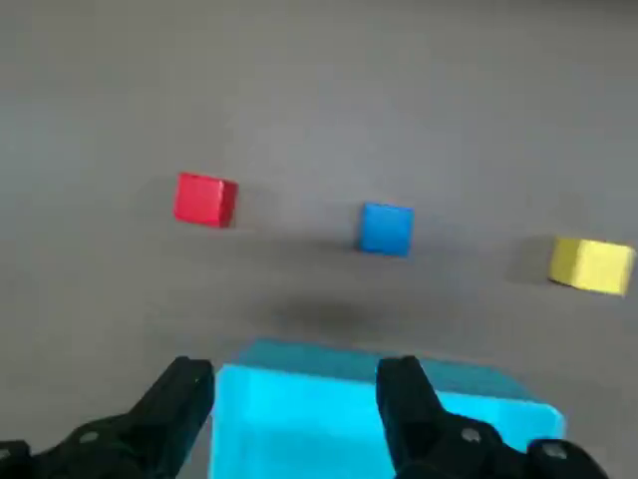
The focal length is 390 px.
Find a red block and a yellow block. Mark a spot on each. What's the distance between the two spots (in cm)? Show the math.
Red block: pixel (204, 199), depth ≈ 39.8 cm
Yellow block: pixel (590, 264), depth ≈ 38.5 cm
Offset in the image plane ≈ 39.7 cm
Depth offset = 39.8 − 38.5 = 1.3 cm
Total distance = √(offset in the image plane² + depth offset²) = √(39.7² + 1.3²) = 39.7 cm
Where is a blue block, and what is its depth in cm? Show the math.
Pixel: (386, 224)
Edges: (361, 226), (410, 232)
Apparent size = √((410 − 361)² + (232 − 226)²) = 49 px
True size ≈ 5.0 cm
Depth = focal length × true size ÷ apparent size = 390 × 5.0 ÷ 49 = 39.8 cm
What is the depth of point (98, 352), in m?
0.468
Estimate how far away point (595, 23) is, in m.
0.404
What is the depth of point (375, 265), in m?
0.442
